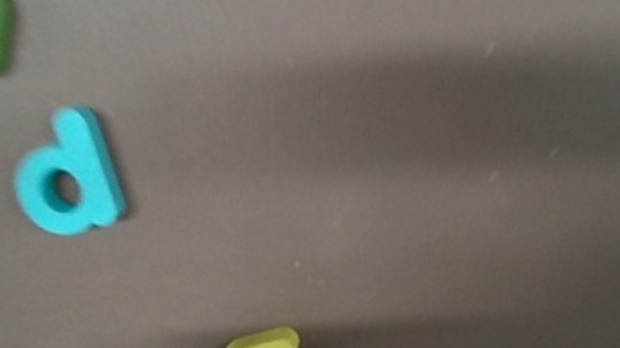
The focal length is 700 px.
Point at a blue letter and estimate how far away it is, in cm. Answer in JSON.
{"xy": [80, 154], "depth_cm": 18.0}
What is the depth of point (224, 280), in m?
0.20
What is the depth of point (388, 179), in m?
0.19
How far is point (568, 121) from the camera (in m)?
0.18
